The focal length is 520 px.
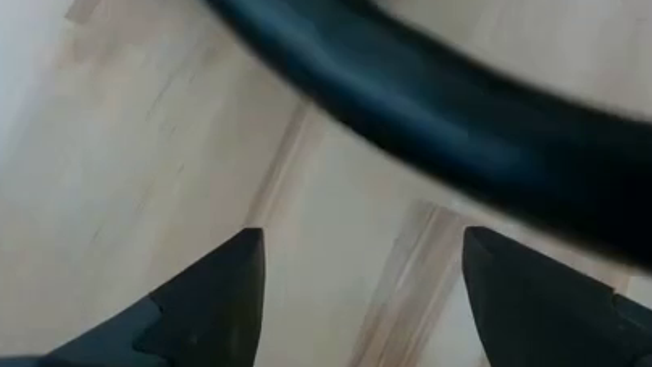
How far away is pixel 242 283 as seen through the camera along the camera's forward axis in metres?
0.085

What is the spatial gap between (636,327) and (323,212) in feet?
0.485

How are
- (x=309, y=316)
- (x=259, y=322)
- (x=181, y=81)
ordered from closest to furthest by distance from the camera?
(x=259, y=322)
(x=309, y=316)
(x=181, y=81)

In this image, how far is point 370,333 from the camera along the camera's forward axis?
0.642 feet

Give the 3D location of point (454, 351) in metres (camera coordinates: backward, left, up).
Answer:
(-0.194, -0.047, -0.061)

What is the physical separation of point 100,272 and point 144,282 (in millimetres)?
18

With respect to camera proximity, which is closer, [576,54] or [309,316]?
[309,316]

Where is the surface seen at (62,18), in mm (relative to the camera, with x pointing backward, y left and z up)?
(-234, 122, 76)

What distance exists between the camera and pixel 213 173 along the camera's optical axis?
213 millimetres

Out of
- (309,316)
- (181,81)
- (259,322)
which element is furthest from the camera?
(181,81)

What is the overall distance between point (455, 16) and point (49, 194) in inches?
7.48

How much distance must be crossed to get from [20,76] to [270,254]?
138mm

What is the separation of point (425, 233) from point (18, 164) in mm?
170

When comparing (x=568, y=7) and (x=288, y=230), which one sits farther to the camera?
(x=568, y=7)

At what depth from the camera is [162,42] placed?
0.230 metres

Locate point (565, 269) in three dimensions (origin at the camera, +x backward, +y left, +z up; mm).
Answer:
(-84, -38, -14)

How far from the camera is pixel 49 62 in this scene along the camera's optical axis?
8.98 inches

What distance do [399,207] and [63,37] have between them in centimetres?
16.8

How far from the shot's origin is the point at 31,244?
0.206m

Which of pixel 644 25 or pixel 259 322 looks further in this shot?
pixel 644 25

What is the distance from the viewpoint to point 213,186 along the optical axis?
0.212 metres

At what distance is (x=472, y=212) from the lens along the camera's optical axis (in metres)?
0.208

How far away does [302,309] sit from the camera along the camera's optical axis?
198 mm
